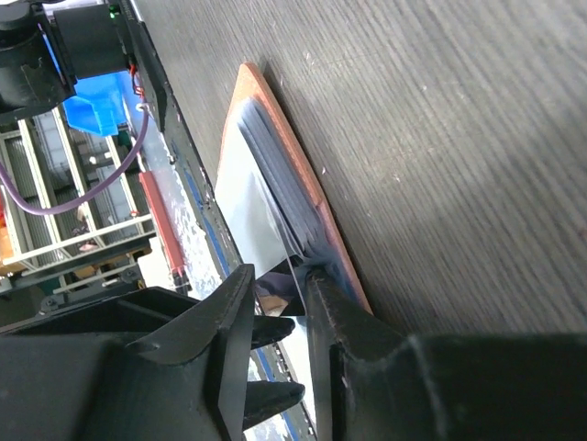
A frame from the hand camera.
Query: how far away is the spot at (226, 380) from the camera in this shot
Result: 3.1 in
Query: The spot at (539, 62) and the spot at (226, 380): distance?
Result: 3.0 in
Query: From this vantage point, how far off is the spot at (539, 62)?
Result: 2.2 in
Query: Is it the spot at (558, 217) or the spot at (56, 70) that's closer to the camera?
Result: the spot at (558, 217)
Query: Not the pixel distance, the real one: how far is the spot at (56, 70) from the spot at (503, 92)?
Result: 16.5 in
